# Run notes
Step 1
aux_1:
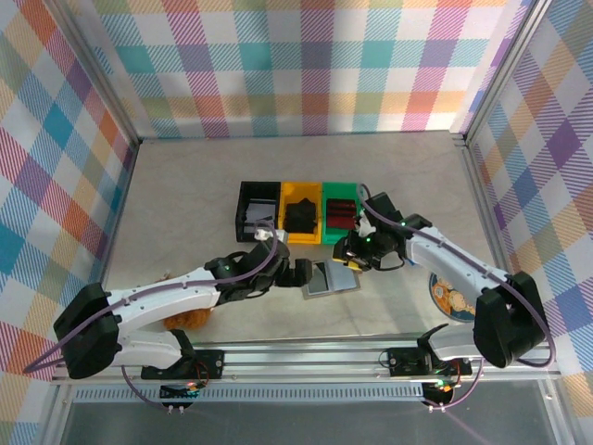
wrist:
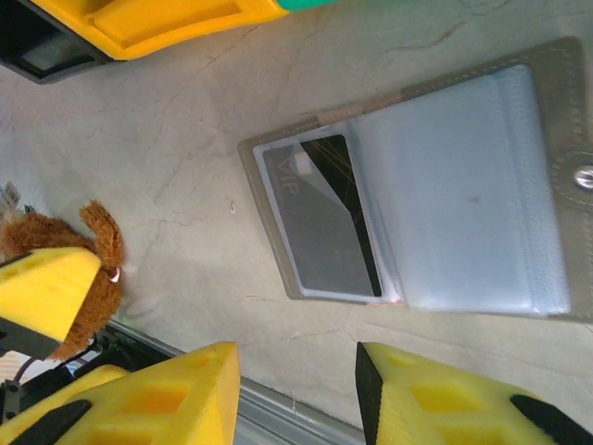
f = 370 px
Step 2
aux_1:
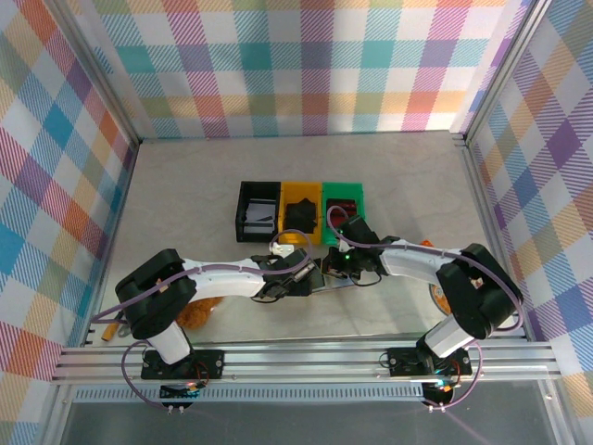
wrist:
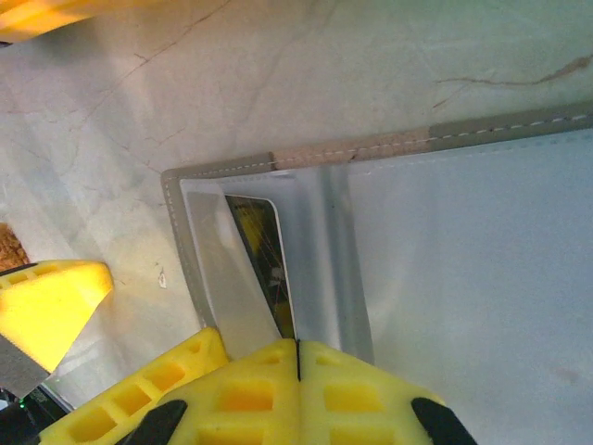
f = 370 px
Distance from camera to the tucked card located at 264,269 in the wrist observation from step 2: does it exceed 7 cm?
yes
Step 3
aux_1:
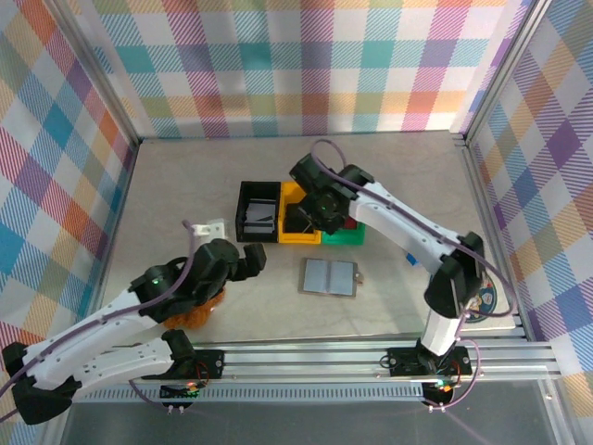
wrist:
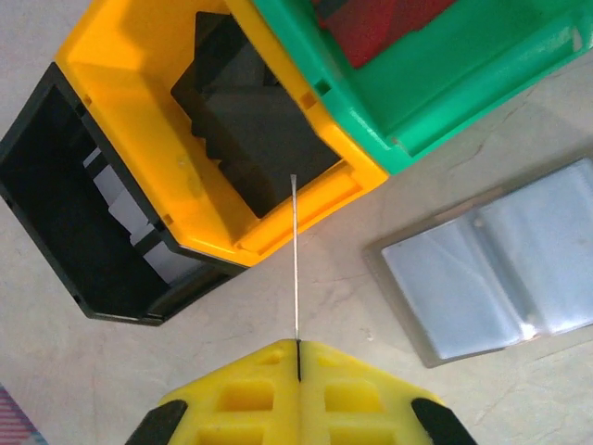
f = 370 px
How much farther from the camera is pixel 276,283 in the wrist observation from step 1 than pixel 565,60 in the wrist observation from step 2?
18.5 cm
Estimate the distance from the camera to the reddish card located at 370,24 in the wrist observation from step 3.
about 21.9 cm
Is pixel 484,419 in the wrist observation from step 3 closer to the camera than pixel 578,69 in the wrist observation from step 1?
no
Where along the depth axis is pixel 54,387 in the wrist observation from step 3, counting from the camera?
about 46.9 cm
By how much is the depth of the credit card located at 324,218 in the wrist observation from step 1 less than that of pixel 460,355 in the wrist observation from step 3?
6.8 cm
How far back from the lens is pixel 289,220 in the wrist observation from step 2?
about 10.7 cm
